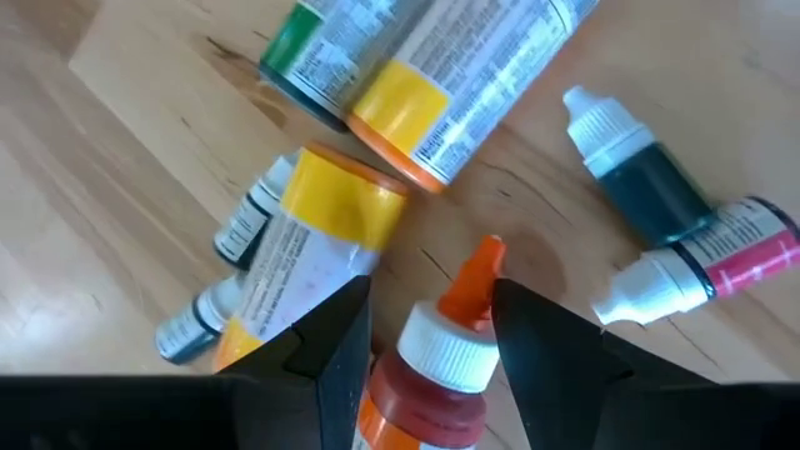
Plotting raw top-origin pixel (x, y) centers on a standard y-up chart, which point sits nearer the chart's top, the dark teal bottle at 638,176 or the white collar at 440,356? the white collar
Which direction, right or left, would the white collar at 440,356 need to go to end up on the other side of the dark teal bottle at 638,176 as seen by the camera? right
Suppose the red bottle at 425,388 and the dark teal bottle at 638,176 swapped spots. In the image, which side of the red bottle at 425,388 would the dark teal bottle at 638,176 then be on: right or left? left
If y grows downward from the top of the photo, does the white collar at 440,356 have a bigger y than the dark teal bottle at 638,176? yes
